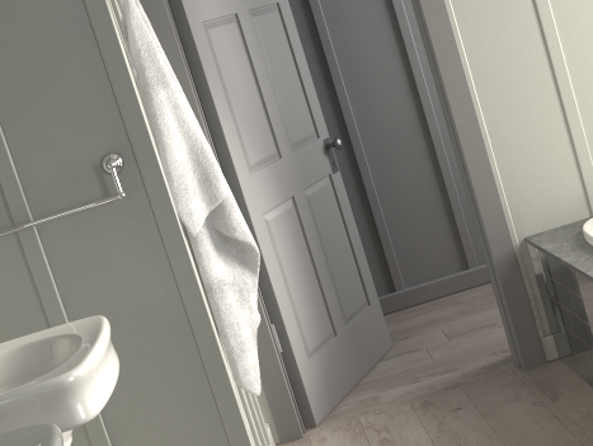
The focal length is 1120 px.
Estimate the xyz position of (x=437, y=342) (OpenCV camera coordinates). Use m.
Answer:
(0.59, 0.50, 4.75)

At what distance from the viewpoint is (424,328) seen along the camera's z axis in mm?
4998

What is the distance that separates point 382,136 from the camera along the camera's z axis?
5301mm

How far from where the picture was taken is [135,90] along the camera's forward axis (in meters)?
2.89

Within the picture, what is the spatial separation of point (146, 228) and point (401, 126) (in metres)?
2.56

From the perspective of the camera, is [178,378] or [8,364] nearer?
[8,364]

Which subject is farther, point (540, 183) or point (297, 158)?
point (297, 158)

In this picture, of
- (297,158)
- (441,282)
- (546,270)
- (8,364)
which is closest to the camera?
(8,364)

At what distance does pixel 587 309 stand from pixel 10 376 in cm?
181

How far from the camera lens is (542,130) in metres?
4.02

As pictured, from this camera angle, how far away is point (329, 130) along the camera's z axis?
17.3 ft

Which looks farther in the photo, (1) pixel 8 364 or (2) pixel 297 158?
(2) pixel 297 158

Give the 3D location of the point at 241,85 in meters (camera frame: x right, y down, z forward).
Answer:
(-0.20, -0.51, 4.16)

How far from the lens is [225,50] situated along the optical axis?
4.10 metres

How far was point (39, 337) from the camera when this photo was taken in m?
2.67

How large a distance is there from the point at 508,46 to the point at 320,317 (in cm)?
123

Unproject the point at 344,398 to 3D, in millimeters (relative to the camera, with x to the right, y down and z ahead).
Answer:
(186, 684, 4392)

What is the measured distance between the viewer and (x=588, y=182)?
13.3ft

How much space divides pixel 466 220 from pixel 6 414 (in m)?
3.52

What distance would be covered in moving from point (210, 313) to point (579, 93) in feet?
5.63

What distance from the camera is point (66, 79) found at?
2.87 m

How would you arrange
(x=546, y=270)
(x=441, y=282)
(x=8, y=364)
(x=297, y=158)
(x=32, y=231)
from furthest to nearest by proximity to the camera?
(x=441, y=282) > (x=297, y=158) > (x=546, y=270) > (x=32, y=231) > (x=8, y=364)

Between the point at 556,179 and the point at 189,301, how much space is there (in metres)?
1.65
